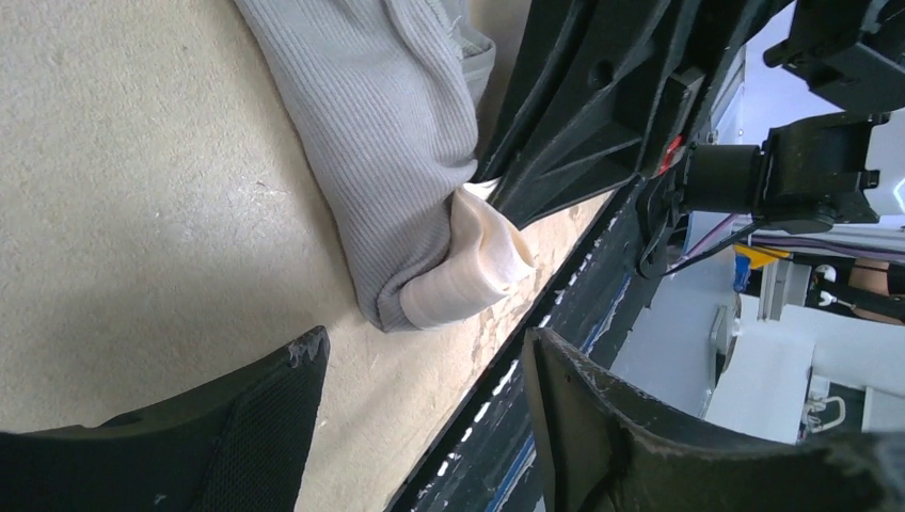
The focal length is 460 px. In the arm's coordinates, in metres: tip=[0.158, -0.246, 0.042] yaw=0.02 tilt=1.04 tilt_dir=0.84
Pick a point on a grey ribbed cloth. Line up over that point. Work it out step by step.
Grey ribbed cloth: pixel (381, 63)
Spot straight below the gripper: (373, 320)
Gap right in the picture ~ -0.004 m
Gap up in the picture ~ 0.087 m
Picture right, in the arm's axes = (cos(yaw), sin(yaw)) = (cos(0.02), sin(0.02)) = (1.000, 0.020)
Picture up, in the arm's axes = (-sin(yaw), cos(yaw)) = (-0.020, 1.000)
Move = gap right * picture right + gap up * picture up = -0.004 * (1.000, 0.020) + 0.087 * (-0.020, 1.000) = (-0.006, 0.087) m
Target = tip + move = (0.158, -0.246) + (-0.006, 0.087) = (0.152, -0.159) m
Length of the move = sqrt((-0.006)**2 + 0.087**2) = 0.087 m
Lined up to begin with (within 0.02 m)? 0.087 >= 0.02, so no
